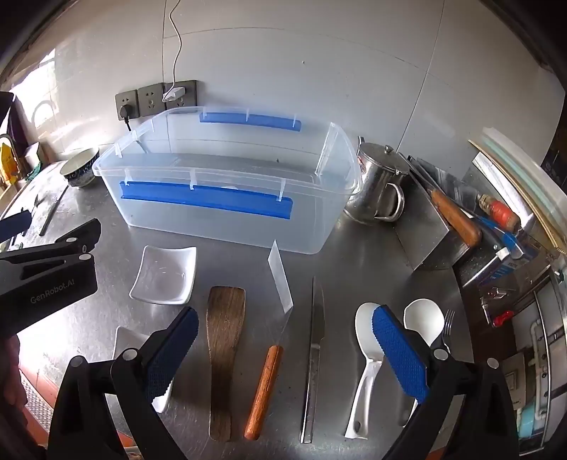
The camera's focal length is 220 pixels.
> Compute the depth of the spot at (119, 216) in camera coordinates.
Estimated at 34.5 cm.
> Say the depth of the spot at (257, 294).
Close to 27.5 cm.
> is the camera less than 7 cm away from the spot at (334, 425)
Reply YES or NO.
NO
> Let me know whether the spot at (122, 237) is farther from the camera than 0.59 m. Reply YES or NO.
NO
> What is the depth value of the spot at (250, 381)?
Roughly 20.5 cm from the viewpoint.
